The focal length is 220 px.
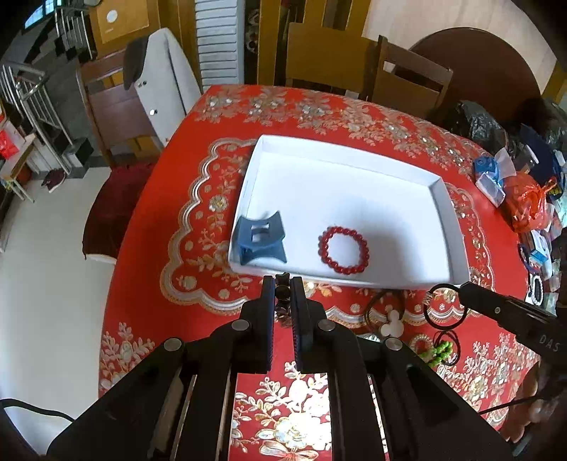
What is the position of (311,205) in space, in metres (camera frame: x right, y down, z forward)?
(0.041, -0.036, 0.295)

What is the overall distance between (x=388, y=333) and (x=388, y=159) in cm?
27.1

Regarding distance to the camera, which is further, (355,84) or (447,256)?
(355,84)

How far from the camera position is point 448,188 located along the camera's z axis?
359 mm

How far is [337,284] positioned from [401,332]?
0.107 meters

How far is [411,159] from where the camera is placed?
1.252 ft

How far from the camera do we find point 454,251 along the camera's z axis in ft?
0.886

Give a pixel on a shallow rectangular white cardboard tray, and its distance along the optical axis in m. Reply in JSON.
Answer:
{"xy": [457, 227], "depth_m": 0.271}

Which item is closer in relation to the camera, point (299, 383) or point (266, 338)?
point (266, 338)

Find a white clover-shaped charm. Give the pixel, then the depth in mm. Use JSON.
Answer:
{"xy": [389, 326], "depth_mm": 222}

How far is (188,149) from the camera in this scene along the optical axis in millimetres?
335

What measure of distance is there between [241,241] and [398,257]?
0.211 m

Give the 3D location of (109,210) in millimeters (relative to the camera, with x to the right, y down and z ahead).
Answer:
(-630, -81, 620)

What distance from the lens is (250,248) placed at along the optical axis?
20.4cm

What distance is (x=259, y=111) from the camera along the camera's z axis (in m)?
0.402

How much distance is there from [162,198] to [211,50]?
86.5 cm

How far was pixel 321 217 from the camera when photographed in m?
0.287

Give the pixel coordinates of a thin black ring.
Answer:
[444, 306]

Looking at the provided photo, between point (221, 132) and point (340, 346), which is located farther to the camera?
point (221, 132)

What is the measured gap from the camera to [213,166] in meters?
0.320
